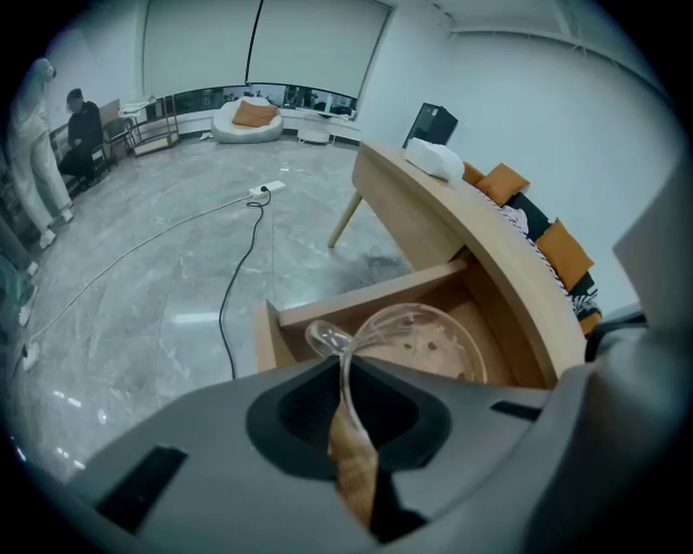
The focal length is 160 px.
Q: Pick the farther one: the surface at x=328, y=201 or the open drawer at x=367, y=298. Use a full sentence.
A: When the surface at x=328, y=201 and the open drawer at x=367, y=298 are compared by camera distance, the farther is the surface at x=328, y=201.
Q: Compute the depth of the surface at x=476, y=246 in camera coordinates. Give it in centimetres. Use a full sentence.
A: The camera sees the surface at x=476, y=246 at a depth of 15.9 cm.
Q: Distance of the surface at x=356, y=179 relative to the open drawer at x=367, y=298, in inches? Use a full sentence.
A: From the open drawer at x=367, y=298 to the surface at x=356, y=179 it is 16.4 in.
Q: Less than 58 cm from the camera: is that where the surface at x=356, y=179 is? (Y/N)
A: Y
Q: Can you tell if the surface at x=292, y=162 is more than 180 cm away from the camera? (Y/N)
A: N
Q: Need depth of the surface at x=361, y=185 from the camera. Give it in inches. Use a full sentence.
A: Looking through the camera, the surface at x=361, y=185 is about 16.6 in away.
